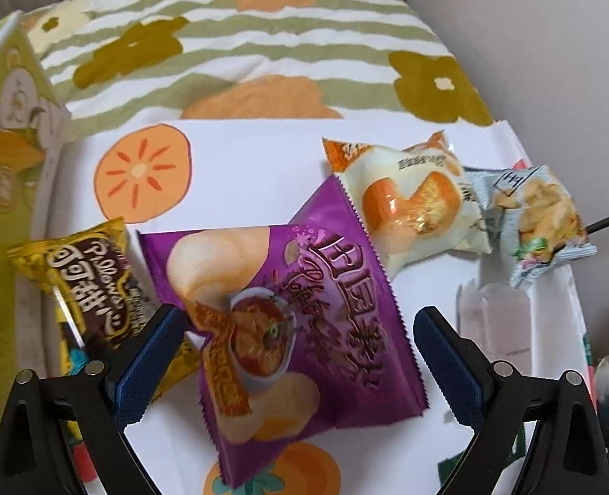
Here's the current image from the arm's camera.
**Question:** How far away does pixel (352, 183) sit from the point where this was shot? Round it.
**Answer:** 16 cm

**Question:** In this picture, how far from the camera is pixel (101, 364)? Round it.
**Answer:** 7 cm

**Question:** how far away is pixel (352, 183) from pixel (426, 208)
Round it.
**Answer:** 4 cm

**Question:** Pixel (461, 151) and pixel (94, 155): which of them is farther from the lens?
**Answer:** pixel (461, 151)

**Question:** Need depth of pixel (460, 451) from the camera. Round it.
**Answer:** 15 cm

